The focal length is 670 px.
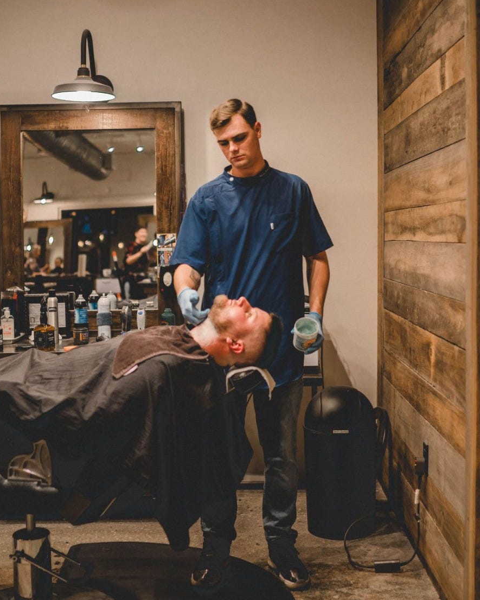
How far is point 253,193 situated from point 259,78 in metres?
1.05

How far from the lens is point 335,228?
3.37 m

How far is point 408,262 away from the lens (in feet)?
9.04

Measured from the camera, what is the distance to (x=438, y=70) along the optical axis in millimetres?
2284

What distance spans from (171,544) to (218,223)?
1.23 metres

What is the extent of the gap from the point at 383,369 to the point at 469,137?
1587 mm

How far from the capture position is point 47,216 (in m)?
3.29

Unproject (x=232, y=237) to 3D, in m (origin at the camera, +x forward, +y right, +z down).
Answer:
(2.53, -0.03, -0.23)

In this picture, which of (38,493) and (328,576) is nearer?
(38,493)

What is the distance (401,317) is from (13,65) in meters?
2.25

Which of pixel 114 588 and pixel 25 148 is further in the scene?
pixel 25 148

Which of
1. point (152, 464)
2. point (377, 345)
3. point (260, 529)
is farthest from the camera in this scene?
point (377, 345)

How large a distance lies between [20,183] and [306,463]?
1.93 m

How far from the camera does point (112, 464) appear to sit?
176 centimetres

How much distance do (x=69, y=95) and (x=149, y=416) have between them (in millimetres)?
1877

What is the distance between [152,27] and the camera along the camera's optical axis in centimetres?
332

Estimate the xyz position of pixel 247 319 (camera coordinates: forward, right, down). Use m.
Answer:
(1.80, 0.02, 0.05)

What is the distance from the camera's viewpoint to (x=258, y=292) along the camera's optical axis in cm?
249

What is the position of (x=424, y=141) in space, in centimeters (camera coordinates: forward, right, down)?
(248, 68, -58)

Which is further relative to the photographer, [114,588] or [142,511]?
[142,511]

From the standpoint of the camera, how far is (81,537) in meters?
2.81

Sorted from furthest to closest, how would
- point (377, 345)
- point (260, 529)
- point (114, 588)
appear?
point (377, 345) > point (260, 529) > point (114, 588)

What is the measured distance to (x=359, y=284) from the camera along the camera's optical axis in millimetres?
3383
